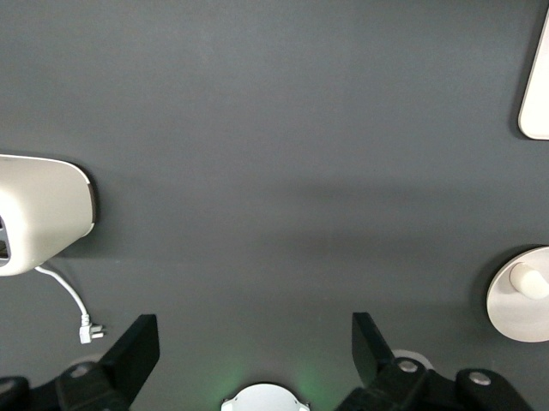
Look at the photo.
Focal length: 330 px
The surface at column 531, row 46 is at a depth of 19 in.
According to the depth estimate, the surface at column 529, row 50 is 19 in from the camera.
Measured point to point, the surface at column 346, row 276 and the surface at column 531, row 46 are 18 in apart.
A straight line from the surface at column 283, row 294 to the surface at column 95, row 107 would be 18 in long.
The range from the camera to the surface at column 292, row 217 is 22 in.
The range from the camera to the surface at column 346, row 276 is 24 in.
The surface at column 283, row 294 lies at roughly 24 in from the camera.
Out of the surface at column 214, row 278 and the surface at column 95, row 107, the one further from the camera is the surface at column 214, row 278.
